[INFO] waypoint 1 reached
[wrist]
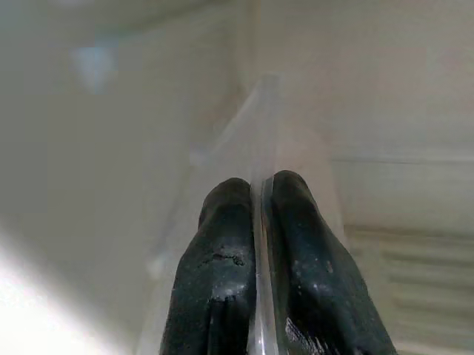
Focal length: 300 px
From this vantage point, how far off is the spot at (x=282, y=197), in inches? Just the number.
3.1
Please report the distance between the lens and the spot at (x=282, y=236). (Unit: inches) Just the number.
2.6
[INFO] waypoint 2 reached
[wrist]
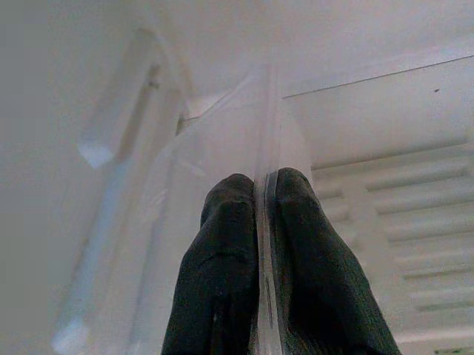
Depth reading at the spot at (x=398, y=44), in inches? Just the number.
10.0
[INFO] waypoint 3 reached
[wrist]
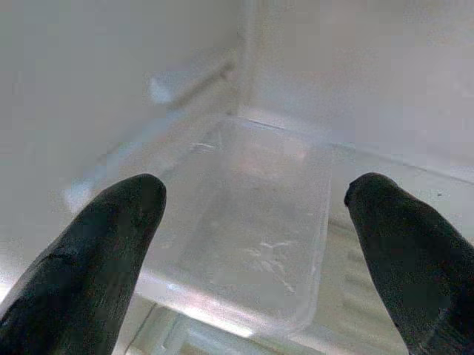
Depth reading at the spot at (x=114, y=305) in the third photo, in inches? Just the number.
2.7
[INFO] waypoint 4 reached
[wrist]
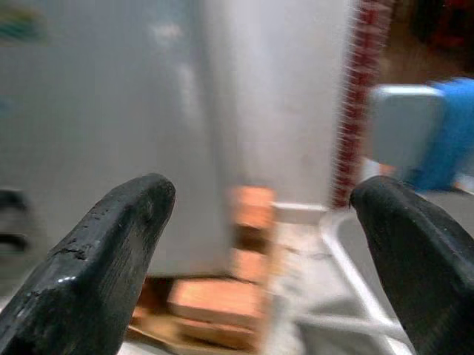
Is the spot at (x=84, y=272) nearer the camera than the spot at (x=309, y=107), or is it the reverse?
spot at (x=84, y=272)
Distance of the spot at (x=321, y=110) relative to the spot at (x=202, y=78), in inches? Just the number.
19.8
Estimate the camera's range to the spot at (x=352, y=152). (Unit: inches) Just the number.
35.5
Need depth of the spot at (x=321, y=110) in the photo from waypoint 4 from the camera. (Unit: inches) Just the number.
34.2
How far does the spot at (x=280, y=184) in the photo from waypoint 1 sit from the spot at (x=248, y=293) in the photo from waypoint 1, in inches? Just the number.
1.4
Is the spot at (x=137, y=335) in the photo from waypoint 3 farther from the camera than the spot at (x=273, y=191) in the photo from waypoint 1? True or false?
true
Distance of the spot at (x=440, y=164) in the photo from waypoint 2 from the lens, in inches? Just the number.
13.5
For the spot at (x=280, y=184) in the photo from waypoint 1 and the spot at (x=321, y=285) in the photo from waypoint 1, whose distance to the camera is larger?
spot at (x=280, y=184) in the photo from waypoint 1
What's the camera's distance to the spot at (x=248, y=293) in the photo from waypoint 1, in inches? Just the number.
2.3
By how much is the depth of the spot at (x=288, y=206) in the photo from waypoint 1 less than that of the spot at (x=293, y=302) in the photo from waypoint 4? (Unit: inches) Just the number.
32.4
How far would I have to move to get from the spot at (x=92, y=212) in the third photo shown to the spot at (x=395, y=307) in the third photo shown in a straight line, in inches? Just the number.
3.1
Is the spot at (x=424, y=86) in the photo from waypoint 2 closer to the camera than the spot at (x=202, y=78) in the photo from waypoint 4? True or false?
true
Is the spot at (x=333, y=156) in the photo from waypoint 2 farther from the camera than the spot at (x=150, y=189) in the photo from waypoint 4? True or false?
true
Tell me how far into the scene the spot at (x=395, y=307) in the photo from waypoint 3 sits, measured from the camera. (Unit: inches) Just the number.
2.9
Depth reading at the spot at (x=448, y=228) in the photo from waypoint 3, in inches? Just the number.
2.7
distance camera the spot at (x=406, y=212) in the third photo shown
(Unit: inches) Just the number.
2.9
